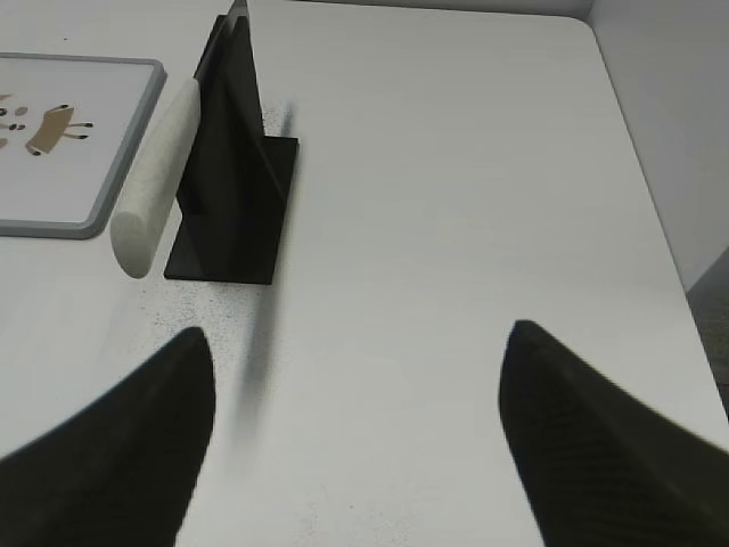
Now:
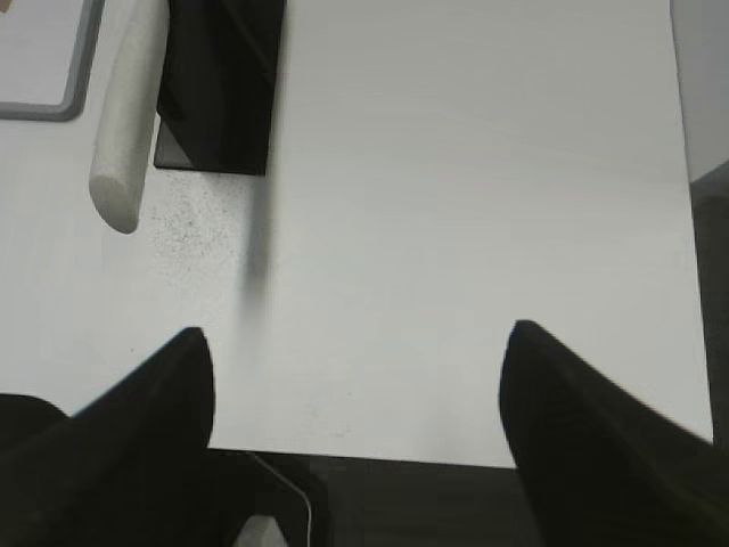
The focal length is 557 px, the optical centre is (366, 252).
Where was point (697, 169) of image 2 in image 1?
[689, 279]
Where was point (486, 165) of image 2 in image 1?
[485, 277]
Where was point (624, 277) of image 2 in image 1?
[639, 382]
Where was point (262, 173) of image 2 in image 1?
[268, 283]
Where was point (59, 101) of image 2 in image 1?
[83, 220]
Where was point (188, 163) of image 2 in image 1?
[198, 271]
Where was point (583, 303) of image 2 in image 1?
hidden
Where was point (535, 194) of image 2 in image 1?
[536, 302]
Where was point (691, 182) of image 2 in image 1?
[687, 293]
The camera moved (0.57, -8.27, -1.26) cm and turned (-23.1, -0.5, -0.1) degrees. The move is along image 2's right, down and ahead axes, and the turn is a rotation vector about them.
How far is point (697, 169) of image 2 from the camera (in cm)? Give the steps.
Same point in image 1: (689, 279)
Lens distortion: small
With the camera's turn undone = (689, 279) rotated by (23.1, 0.5, 0.1) degrees = (717, 46)
Shift in y = 46 - 169 = -123 px
Pixels from centre = 46 - 252 = -206 px
Depth = (focal length * move down - pixels from centre * move ahead) / shift = (557 * (-8.27) - (-206) * (-1.26)) / (-123) = (-4606.39 - 259.56) / (-123) = -4865.95 / (-123) = 39.6 cm
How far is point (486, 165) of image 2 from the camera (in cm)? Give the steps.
Same point in image 1: (485, 277)
Lens distortion: small
With the camera's turn undone = (485, 277) rotated by (23.1, 0.5, 0.1) degrees = (498, 43)
Shift in y = 43 - 165 = -122 px
Pixels from centre = 43 - 252 = -209 px
Depth = (focal length * move down - pixels from centre * move ahead) / shift = (557 * (-8.27) - (-209) * (-1.26)) / (-122) = (-4606.39 - 263.34) / (-122) = -4869.73 / (-122) = 39.9 cm
